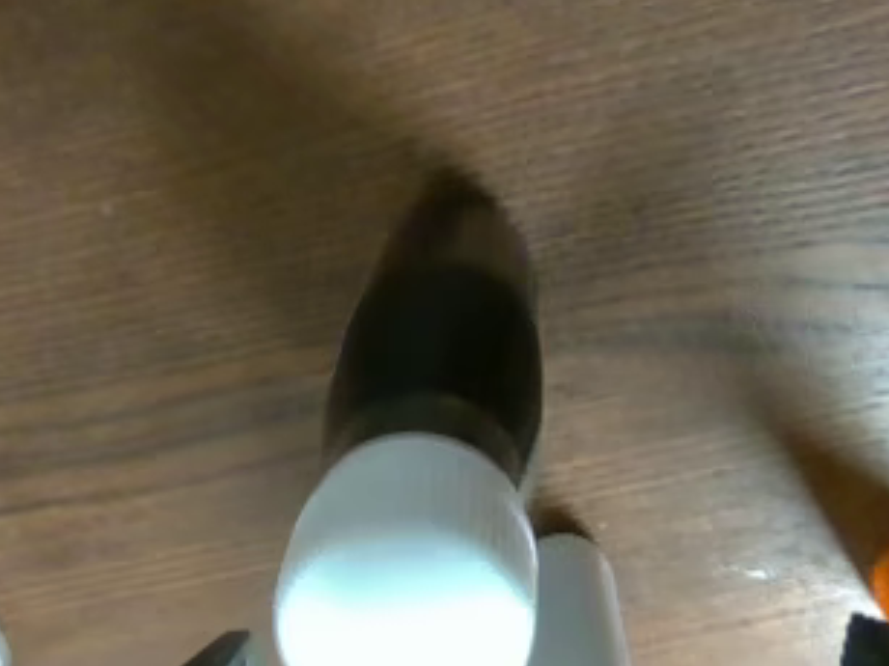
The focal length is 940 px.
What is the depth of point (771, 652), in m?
0.245
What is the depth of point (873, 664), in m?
0.083
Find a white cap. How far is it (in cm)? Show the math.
Position in the image: (406, 563)
Opposite edges: (279, 586), (534, 586)
Size in pixels = 534 - 279 = 255 px
Real size: about 2.8 cm
Distance = focal length * real size / size in pixels = 940 * 2.8 / 255 = 10.3 cm
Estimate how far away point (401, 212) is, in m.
0.203
